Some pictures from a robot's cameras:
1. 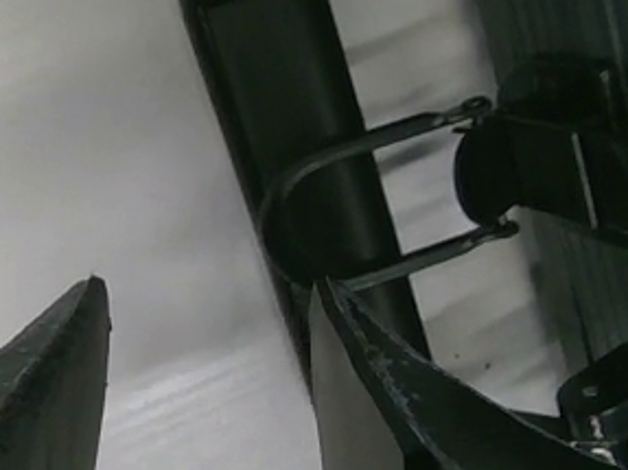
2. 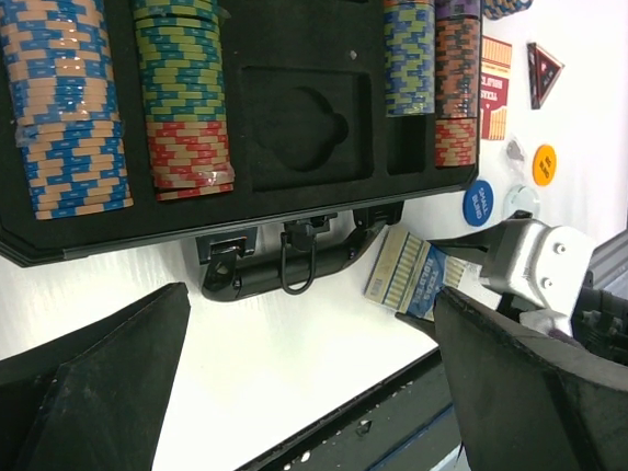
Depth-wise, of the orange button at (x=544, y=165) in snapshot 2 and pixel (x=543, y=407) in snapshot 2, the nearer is pixel (x=543, y=407) in snapshot 2.
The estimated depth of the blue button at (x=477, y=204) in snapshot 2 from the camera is 44 cm.
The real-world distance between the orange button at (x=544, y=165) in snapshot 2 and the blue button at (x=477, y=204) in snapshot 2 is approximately 14 cm.
